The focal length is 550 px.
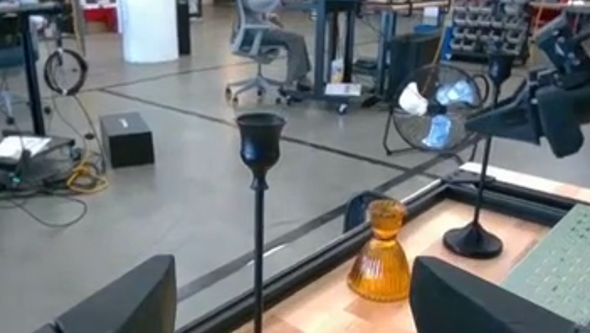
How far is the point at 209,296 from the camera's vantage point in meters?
2.033

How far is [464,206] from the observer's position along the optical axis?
0.842 m

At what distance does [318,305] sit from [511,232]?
33.6 centimetres

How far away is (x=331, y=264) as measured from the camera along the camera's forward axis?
0.624 metres

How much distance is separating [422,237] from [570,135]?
0.247 metres

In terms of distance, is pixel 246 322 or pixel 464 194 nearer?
pixel 246 322

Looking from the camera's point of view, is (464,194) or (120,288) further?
(464,194)

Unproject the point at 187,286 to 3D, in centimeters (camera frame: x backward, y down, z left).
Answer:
(-209.3, 47.1, 42.4)

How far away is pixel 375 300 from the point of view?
0.561 m

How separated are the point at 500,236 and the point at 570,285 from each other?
1.357 ft

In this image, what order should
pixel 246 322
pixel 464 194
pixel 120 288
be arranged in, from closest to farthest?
pixel 120 288
pixel 246 322
pixel 464 194

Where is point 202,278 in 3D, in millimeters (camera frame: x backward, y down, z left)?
(-2141, 447, 372)

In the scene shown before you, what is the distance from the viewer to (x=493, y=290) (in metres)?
0.090

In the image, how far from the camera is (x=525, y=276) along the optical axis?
35.0cm

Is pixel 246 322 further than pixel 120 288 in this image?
Yes

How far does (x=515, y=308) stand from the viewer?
0.274 ft

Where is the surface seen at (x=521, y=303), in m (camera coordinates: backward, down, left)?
(-0.086, 0.021, -0.034)

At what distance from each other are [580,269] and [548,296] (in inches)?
1.76

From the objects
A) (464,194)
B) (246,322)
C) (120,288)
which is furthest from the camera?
(464,194)

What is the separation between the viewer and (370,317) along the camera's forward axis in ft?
1.757

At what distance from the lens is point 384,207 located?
58.0 cm

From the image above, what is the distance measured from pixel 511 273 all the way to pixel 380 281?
0.229 metres

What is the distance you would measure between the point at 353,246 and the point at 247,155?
34.7 cm
